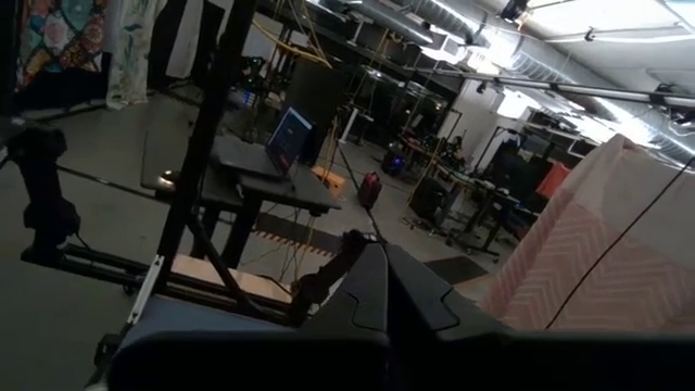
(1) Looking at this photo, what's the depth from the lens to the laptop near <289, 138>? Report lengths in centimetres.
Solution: I'd say 156.2 centimetres.
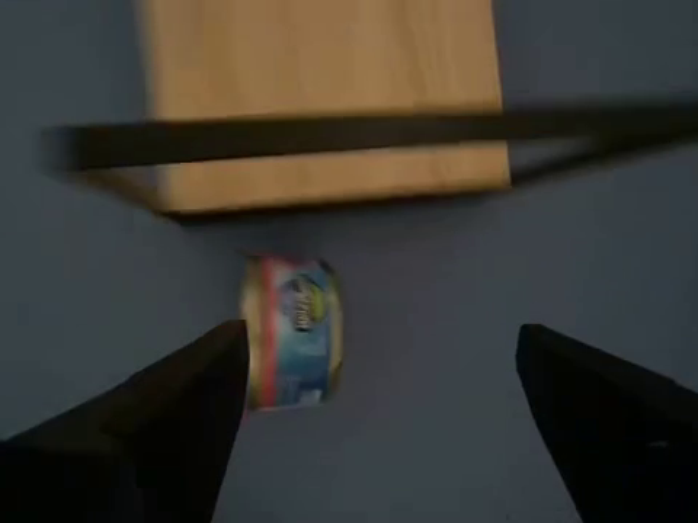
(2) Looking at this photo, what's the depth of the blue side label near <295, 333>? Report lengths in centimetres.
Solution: I'd say 22.3 centimetres.
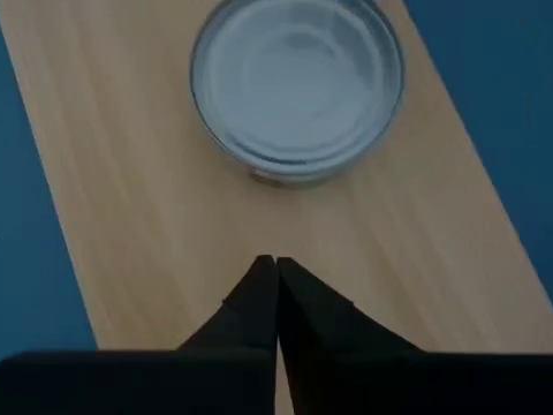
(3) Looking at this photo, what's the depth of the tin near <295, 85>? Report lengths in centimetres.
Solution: I'd say 15.8 centimetres.
